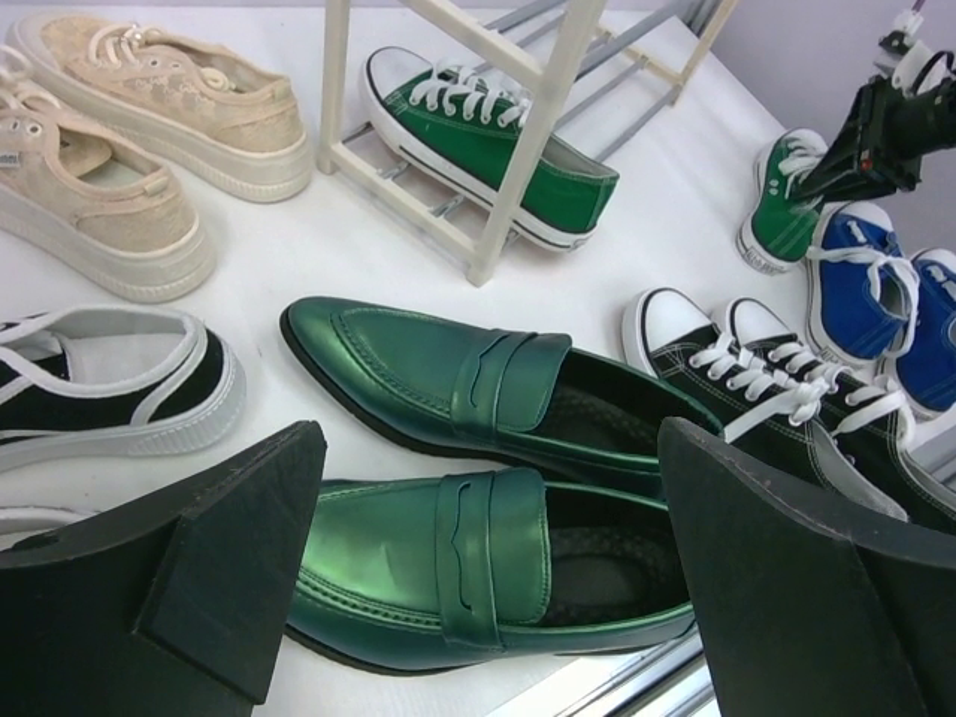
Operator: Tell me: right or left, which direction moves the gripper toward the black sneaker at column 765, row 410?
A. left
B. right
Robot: B.
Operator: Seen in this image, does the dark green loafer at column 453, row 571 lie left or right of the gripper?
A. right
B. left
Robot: B.
